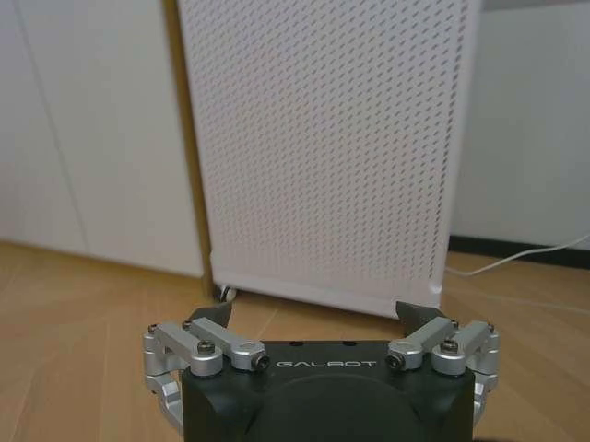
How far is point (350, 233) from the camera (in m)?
0.762

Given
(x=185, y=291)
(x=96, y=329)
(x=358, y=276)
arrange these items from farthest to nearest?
(x=185, y=291) > (x=96, y=329) > (x=358, y=276)

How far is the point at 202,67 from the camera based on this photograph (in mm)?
740

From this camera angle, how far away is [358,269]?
0.789 m

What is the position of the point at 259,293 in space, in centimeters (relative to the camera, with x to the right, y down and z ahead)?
(-10.2, 18.6, 101.4)

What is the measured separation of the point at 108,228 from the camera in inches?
39.82

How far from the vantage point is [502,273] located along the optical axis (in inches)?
42.11

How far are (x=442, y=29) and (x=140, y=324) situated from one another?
892 millimetres

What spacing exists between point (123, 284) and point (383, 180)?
2.695 feet

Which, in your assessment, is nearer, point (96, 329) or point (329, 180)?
point (329, 180)

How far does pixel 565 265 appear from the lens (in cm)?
107.1

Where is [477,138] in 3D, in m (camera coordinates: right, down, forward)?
(0.522, -0.255, 1.041)

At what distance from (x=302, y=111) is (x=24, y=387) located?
785mm

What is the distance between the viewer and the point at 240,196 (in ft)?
2.716

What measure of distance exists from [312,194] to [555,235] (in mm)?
793

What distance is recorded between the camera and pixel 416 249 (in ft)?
2.375

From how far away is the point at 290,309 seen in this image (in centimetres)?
94.4

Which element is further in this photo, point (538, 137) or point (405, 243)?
point (538, 137)

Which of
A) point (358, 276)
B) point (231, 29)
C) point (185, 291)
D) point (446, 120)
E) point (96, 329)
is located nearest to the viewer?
point (446, 120)

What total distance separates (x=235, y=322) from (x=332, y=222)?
358 mm

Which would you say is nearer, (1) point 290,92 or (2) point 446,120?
(2) point 446,120

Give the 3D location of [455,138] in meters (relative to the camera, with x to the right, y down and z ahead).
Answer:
(0.277, -0.153, 0.628)

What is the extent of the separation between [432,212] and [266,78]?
408mm
